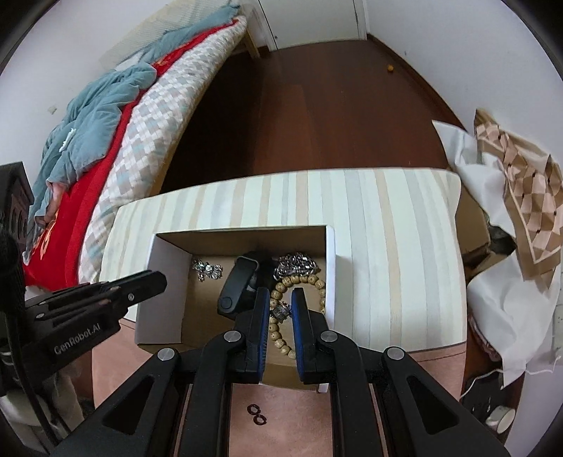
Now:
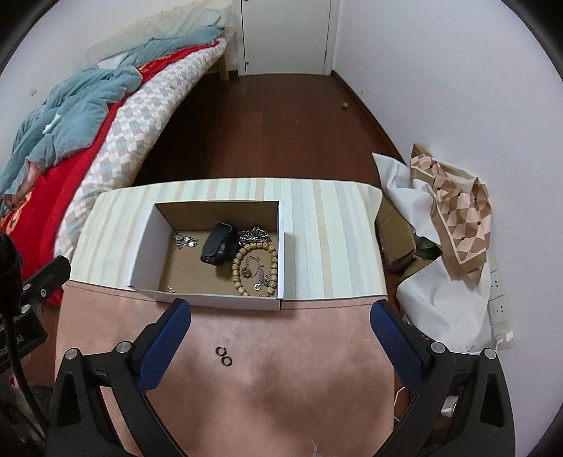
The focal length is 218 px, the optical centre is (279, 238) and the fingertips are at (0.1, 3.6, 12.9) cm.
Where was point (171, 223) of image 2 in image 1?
[188, 249]
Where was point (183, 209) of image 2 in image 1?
[199, 237]
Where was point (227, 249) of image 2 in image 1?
[260, 282]
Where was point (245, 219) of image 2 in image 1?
[281, 245]
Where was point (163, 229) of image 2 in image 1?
[179, 258]
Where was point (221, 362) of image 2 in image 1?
[254, 420]
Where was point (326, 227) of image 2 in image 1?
[397, 243]
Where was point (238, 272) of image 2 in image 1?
[274, 318]
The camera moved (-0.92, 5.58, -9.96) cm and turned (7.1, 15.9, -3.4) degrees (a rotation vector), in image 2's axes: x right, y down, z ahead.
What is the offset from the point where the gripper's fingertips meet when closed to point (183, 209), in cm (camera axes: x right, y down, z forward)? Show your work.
In image 1: (199, 237)
Lens distortion: small
With the camera's turn undone = (199, 237) rotated by (-7.1, -15.9, 3.4) degrees = (119, 259)
Shift in x = 119 - 183 = -64 px
Pixels from centre = 119 - 279 = -160 px
Depth = (focal length * move right - pixels from centre * move ahead) / shift = (218 * (-0.92) - (-160) * (-9.96)) / (-64) = (-200.56 - 1593.6) / (-64) = -1794.16 / (-64) = 28.0 cm
Right of the camera: about -13.4 cm
Down from the camera: about -4.1 cm
From the fingertips = (right, down, depth) - fingertips = (-13.4, -4.1, 28.0) - (0.1, 3.6, 12.9) = (-13.5, -7.7, 15.1) cm
Is that point where the fingertips would close? no
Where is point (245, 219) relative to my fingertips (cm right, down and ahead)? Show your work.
In image 1: (281, 245)
Lens distortion: small
With the camera's turn undone = (281, 245) rotated by (-7.1, -15.9, 3.4) degrees = (217, 271)
Shift in y = 271 - 219 = 52 px
Pixels from centre = 271 - 238 = 33 px
Depth = (focal length * move down - pixels from centre * move ahead) / shift = (218 * 5.58 - 33 * (-9.96)) / 52 = (1216.44 - (-328.68)) / 52 = 1545.12 / 52 = 29.7 cm
Right of the camera: about -4.8 cm
Down from the camera: about -2.6 cm
From the fingertips = (right, down, depth) - fingertips = (-4.8, -2.6, 29.7) - (0.1, 3.6, 12.9) = (-4.9, -6.2, 16.8) cm
Is that point where the fingertips would close? no
